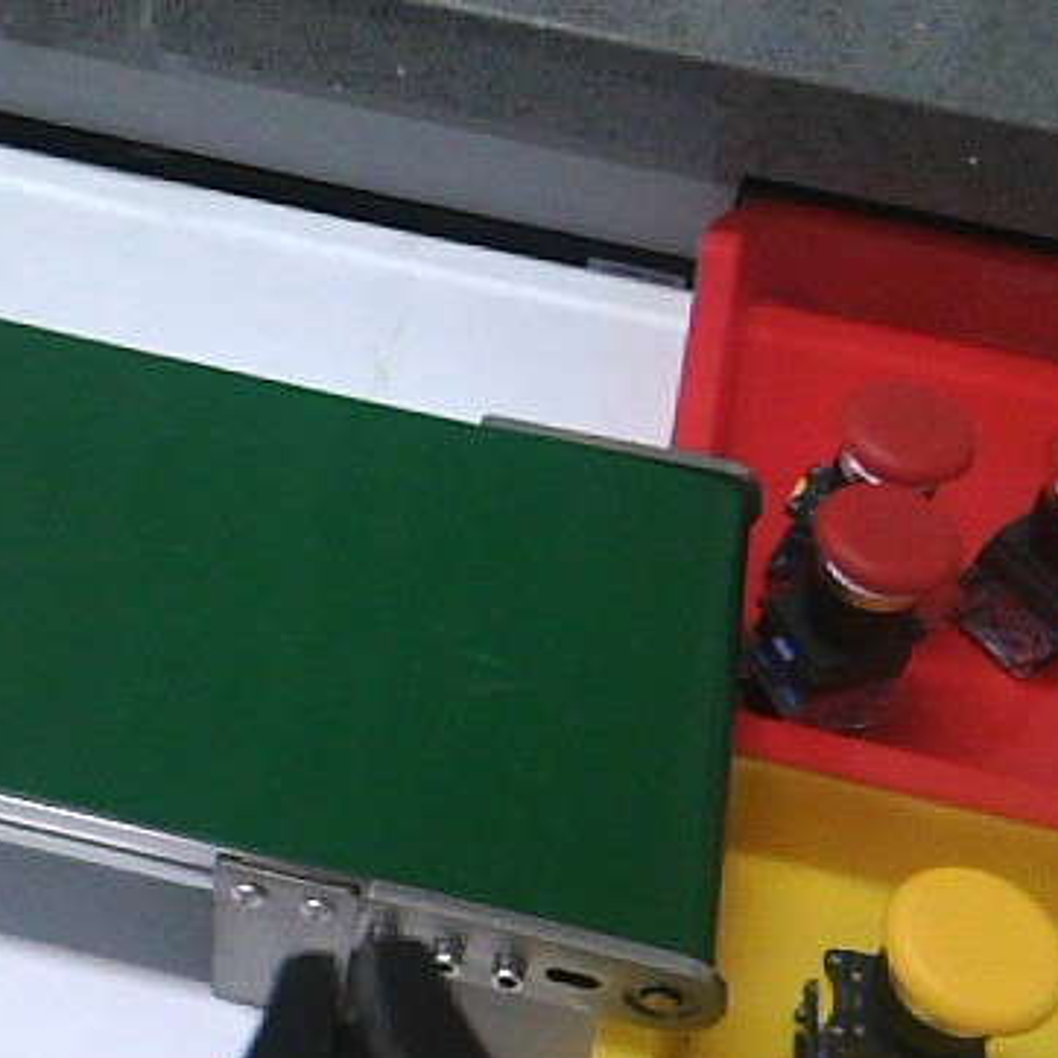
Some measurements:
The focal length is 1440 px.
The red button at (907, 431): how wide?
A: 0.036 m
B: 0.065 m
A
